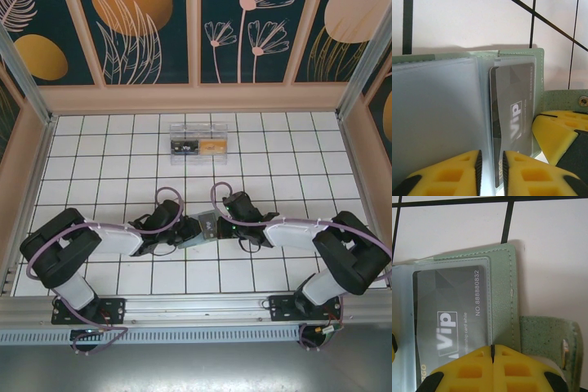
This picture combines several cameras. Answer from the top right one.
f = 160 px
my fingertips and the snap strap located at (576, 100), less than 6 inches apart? yep
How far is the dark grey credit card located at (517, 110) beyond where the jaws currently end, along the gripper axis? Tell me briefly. Estimated 1.4 inches.
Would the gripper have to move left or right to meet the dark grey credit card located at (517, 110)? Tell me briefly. right
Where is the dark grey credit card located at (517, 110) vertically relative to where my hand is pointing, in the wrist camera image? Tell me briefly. Looks like 0.4 inches up.
